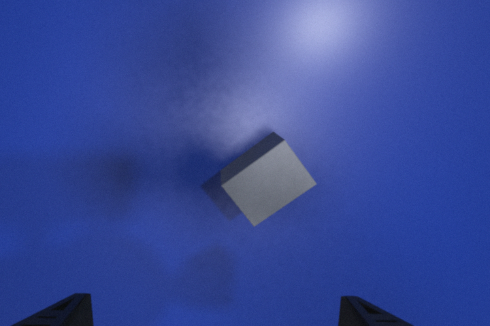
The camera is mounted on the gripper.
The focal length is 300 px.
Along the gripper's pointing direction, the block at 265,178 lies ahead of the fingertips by 69 millimetres.
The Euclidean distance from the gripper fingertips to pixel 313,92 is 136 millimetres.
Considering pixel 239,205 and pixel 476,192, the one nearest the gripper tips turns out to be pixel 239,205.
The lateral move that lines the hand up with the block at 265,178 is 26 millimetres to the right.
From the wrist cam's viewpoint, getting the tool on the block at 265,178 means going up.
